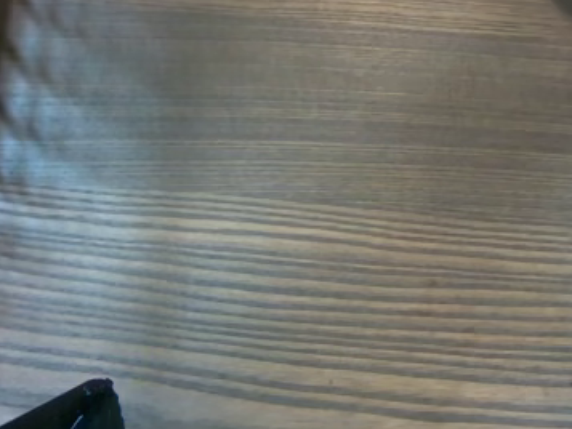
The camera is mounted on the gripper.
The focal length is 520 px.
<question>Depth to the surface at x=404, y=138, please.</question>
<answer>roughly 31.6 cm</answer>
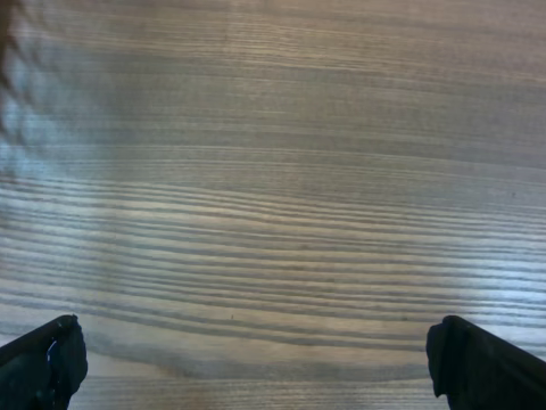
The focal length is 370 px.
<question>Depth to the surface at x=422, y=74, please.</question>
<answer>roughly 35.0 cm</answer>
